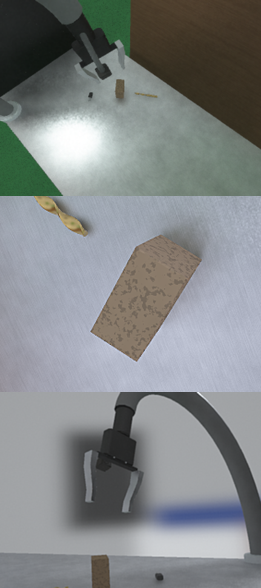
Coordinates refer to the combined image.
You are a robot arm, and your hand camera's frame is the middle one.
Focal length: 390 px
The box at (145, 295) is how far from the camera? 8.6 inches
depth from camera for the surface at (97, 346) 12.1 inches
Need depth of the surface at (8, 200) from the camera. 11.8 inches
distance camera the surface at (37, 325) 12.6 inches
